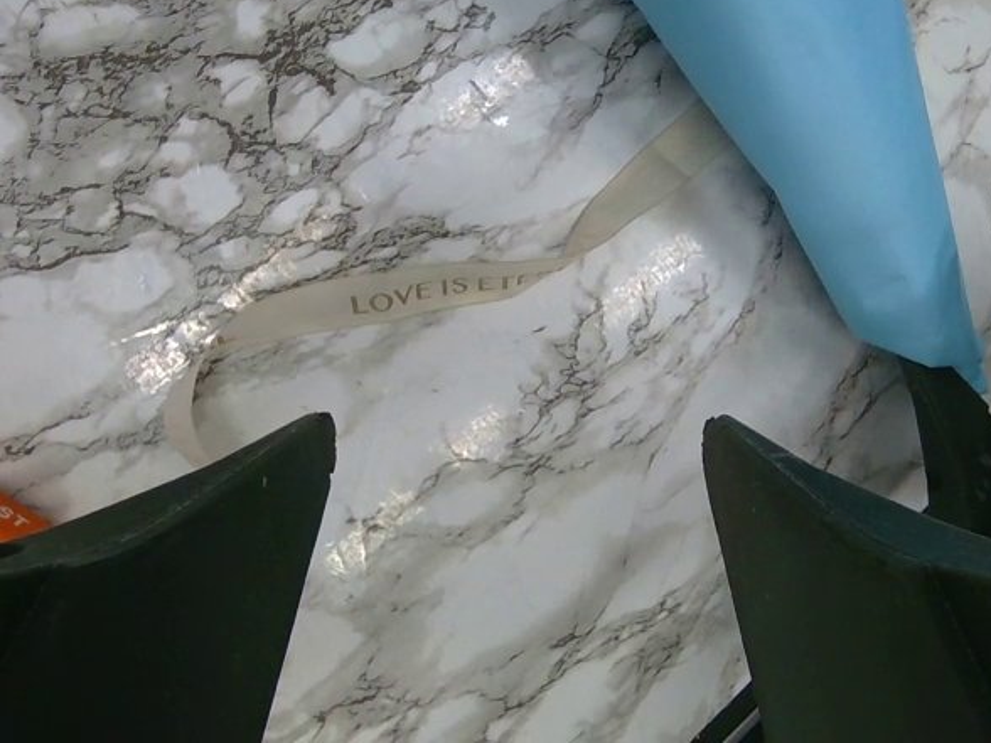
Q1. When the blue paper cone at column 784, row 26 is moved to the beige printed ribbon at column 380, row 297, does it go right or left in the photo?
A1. left

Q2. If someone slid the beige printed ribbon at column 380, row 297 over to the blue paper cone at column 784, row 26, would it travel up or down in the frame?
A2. up

